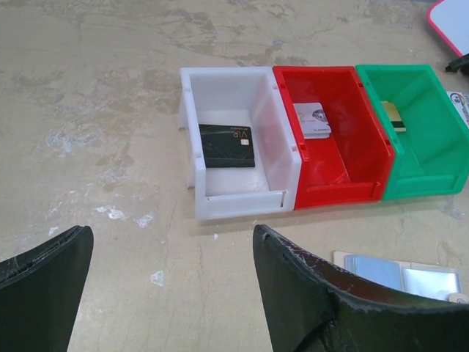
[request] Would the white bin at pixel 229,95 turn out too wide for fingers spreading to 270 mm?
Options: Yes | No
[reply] No
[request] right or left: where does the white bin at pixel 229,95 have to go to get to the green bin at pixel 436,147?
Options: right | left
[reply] right
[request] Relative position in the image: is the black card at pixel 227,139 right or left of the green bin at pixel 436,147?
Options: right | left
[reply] left
